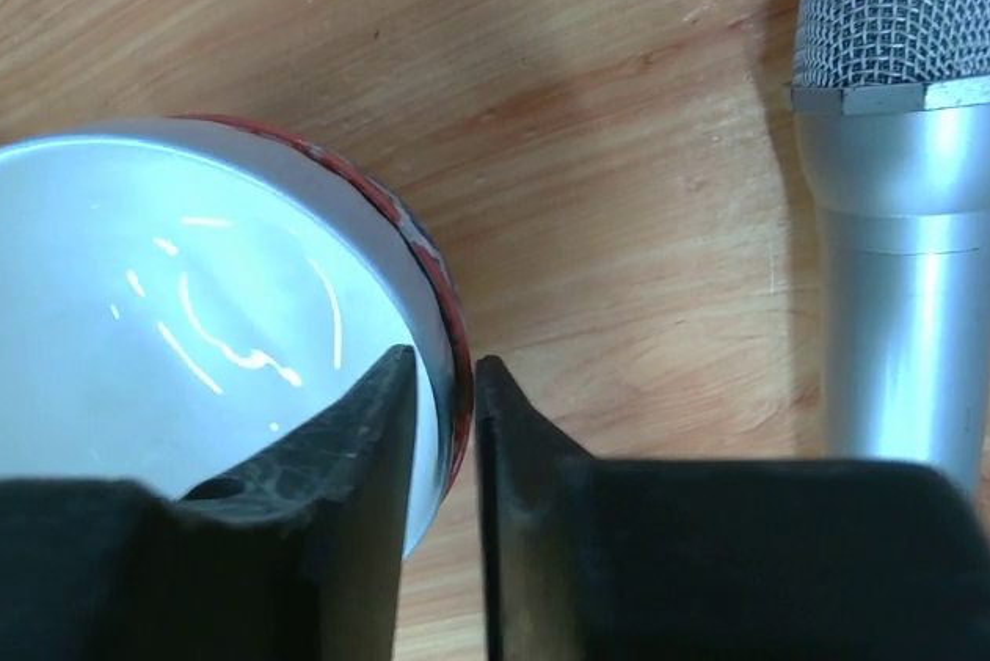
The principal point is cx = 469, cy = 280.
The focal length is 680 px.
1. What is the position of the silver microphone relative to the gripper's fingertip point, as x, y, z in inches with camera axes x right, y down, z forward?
(3.4, -2.2, -1.3)
